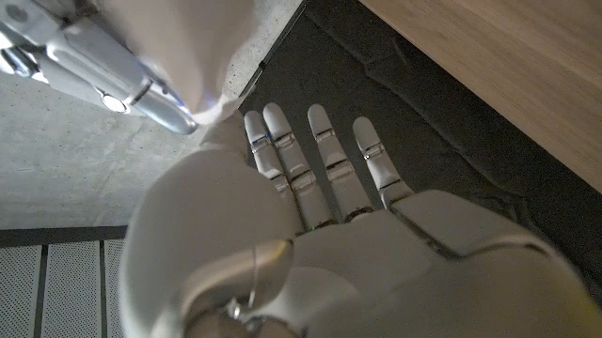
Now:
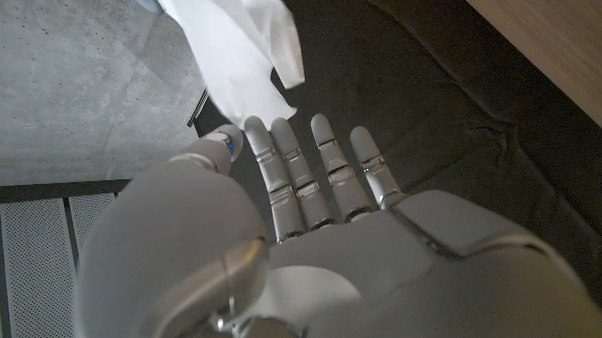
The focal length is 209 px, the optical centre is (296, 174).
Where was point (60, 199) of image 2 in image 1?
[40, 246]
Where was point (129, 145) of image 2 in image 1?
[125, 192]
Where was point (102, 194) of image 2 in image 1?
[86, 242]
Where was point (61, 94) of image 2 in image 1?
[67, 141]
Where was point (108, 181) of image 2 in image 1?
[95, 228]
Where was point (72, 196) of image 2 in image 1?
[54, 243]
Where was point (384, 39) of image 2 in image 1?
[382, 108]
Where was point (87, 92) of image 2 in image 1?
[92, 140]
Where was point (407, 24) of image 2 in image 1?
[404, 97]
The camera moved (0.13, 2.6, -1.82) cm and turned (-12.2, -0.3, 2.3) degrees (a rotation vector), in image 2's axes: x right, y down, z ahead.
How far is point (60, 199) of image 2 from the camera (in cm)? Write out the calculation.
Same point in image 1: (40, 246)
Lens distortion: small
Corrected for the turn = (40, 246) rotated by (12.2, 0.3, -2.3) degrees = (58, 208)
Parallax in y = 208 - 199 = 9 px, too small to triangulate
Estimated depth ~ 101.3 cm
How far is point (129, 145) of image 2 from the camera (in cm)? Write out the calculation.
Same point in image 1: (125, 192)
Lens distortion: small
Corrected for the turn = (125, 192) rotated by (12.2, 0.3, -2.3) degrees = (127, 154)
Parallax in y = 154 - 145 = 9 px, too small to triangulate
Estimated depth ~ 106.5 cm
